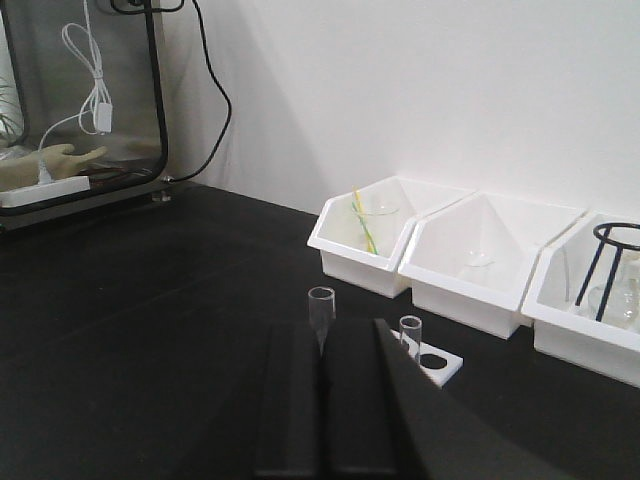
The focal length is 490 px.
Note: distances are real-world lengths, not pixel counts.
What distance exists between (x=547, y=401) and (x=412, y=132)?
49.1 cm

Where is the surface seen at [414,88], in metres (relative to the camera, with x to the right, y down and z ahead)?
(0.158, -0.229, 0.838)

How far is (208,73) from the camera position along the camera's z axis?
3.789ft

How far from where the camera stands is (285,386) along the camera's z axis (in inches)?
3.46

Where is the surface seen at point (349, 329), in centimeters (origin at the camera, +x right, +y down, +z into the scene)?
(0.6, 2.3, 11.0)

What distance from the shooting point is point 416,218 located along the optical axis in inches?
26.40

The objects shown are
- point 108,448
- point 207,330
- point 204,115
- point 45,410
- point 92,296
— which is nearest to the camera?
point 108,448

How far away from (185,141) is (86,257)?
0.475m

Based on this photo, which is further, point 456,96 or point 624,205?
point 456,96

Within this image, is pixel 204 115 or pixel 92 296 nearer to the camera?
pixel 92 296

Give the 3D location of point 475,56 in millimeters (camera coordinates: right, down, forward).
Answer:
(235, -255, 757)

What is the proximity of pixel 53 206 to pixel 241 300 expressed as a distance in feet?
1.545

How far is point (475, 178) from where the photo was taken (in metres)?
0.803

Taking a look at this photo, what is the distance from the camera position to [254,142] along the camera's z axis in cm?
113.2

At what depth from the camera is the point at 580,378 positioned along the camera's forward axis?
21.27 inches

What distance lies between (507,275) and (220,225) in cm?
55.7

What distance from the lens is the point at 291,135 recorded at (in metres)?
1.053

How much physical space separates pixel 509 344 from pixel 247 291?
37.9cm

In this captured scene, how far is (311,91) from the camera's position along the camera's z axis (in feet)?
3.241

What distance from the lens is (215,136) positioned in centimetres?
119.2

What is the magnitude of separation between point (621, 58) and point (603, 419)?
0.440 meters

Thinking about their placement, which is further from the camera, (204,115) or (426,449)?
(204,115)

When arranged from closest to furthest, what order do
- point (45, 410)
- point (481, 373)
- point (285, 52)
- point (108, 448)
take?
point (108, 448)
point (45, 410)
point (481, 373)
point (285, 52)
